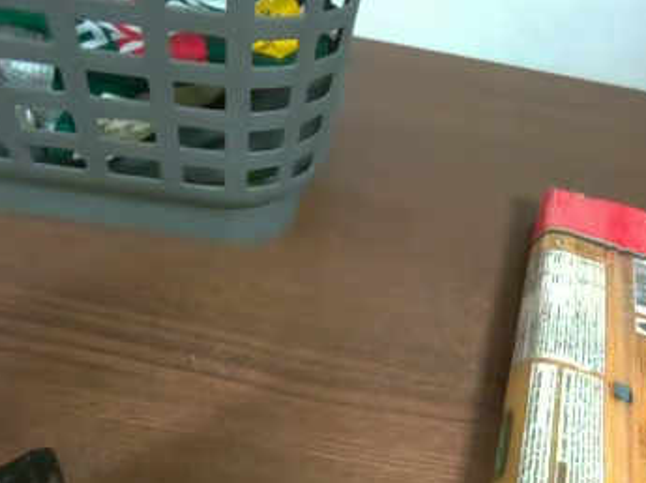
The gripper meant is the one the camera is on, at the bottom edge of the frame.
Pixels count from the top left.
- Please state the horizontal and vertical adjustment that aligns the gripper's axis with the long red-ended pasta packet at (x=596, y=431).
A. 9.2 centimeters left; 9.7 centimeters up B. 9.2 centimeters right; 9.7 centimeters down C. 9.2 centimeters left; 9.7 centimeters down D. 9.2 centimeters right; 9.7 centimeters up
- B
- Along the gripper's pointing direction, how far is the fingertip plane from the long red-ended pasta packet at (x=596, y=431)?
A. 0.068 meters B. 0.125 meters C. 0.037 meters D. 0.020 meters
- B
